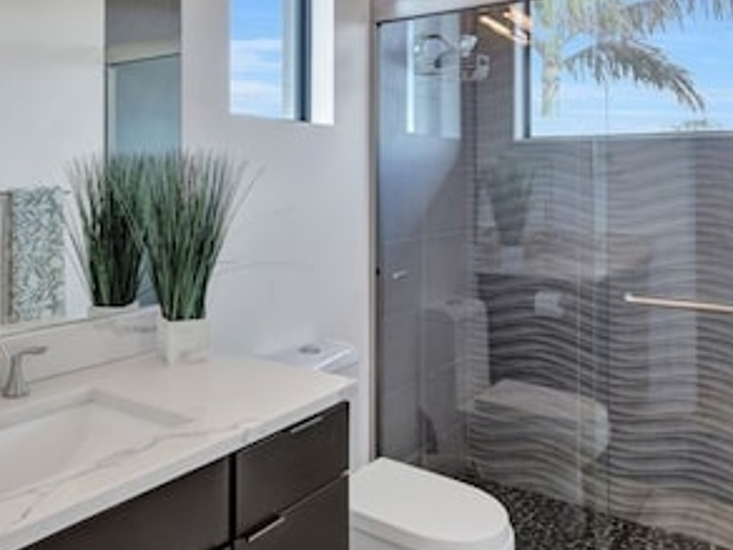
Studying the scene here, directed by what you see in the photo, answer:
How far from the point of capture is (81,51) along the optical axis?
5.27ft

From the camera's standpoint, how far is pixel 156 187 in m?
1.72

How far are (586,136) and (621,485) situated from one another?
3.93ft

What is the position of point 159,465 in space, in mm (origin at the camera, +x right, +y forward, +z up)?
(-330, 1136, -295)

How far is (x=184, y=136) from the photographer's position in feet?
6.05

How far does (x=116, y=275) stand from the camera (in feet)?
5.64

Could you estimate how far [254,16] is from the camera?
2191mm

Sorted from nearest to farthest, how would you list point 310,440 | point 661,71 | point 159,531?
point 159,531
point 310,440
point 661,71

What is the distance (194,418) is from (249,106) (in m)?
1.15

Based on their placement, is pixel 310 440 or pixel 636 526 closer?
pixel 310 440

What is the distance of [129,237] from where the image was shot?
170 cm

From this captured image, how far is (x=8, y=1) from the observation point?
1.44 metres

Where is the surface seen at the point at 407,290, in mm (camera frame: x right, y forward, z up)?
(139, 2814, -43)

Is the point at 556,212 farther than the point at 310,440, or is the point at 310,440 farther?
the point at 556,212

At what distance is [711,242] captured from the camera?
8.39ft

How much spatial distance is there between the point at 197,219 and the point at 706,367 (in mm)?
1823

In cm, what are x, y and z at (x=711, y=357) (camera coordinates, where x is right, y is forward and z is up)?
(111, 263, -25)

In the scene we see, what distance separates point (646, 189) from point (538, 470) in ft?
3.51

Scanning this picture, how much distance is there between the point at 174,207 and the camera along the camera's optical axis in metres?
1.70

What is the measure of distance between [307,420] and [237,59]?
3.77 ft

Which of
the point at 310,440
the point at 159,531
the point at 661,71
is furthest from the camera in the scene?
the point at 661,71

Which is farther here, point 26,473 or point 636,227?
point 636,227

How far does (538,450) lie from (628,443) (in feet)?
0.99
